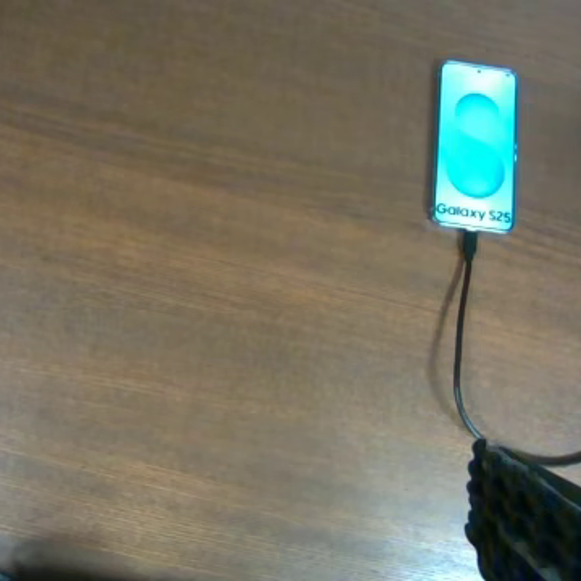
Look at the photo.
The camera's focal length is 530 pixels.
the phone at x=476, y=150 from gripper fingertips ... 432 mm.
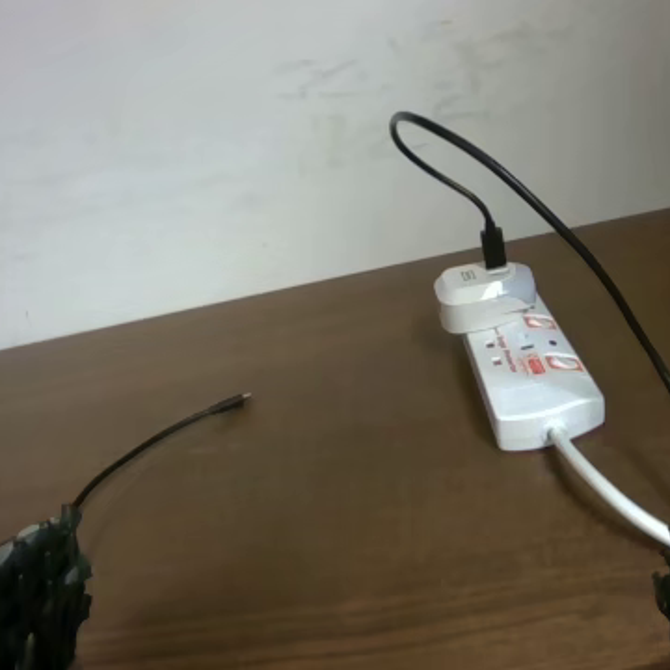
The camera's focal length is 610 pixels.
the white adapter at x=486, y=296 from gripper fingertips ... 337 mm.
